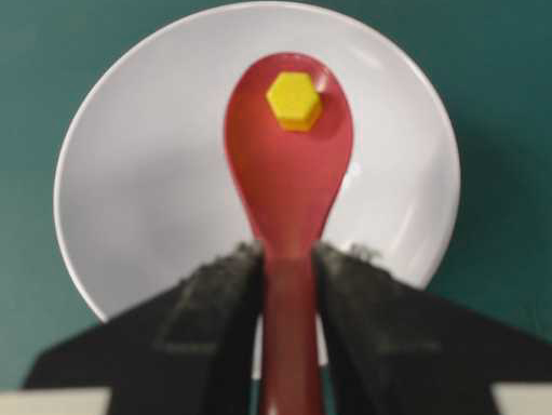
Question: For this image, determine the depth of the point at (120, 55). Report lengths in m.
Answer: Around 0.373 meters

Question: Which is nearest the camera out of the point at (38, 163) and the point at (513, 317)?
Answer: The point at (513, 317)

Question: For this image, determine the depth of the point at (271, 372). Report lengths in m.
Answer: Around 0.142 meters

Question: Please tell me the depth of the point at (26, 306) as seen from the camera. Report lengths in m.
Answer: Around 0.330 meters

